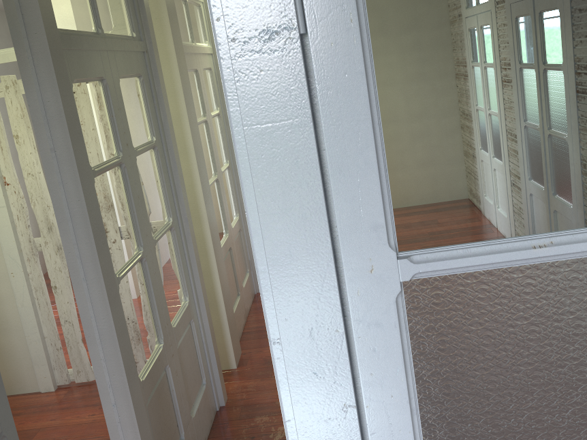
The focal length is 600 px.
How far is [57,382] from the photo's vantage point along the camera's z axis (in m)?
4.23

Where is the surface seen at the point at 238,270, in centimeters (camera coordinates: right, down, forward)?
(-43, 39, 473)

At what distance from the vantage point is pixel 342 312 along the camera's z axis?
87 cm

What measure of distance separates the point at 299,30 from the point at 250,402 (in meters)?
3.17

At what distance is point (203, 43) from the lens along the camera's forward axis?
4.72 meters

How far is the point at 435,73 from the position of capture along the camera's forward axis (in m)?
0.80

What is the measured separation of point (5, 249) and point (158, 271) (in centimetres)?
160

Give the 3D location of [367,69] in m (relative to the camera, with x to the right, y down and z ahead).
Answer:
(0.10, -0.20, 0.79)

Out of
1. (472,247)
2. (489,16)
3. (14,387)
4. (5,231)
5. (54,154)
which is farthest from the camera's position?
(14,387)

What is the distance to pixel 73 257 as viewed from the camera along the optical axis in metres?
2.17

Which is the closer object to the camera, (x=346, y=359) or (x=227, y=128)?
(x=346, y=359)

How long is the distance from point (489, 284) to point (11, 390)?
13.7 ft

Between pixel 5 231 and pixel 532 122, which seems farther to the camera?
pixel 5 231

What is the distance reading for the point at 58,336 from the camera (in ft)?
13.6

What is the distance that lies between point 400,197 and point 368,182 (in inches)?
2.1

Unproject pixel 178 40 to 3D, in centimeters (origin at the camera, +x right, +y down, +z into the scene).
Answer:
(-71, -111, 367)

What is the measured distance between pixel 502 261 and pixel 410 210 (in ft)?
0.48

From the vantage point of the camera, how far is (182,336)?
10.5 ft

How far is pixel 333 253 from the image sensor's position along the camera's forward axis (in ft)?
2.80

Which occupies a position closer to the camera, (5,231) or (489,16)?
(489,16)

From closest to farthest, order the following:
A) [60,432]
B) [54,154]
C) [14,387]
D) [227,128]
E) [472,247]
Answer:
[472,247], [54,154], [60,432], [14,387], [227,128]

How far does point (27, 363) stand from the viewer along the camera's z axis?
4169mm

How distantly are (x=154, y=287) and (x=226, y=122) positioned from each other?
8.01 feet
